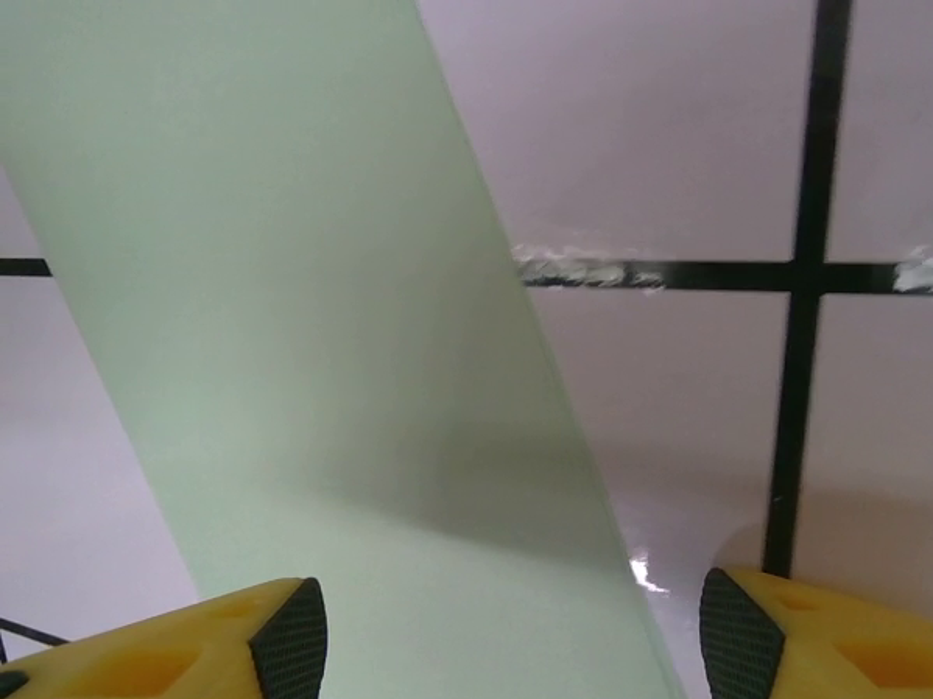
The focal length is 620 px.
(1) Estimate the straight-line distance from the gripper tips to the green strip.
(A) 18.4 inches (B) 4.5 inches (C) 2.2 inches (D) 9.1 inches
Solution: C
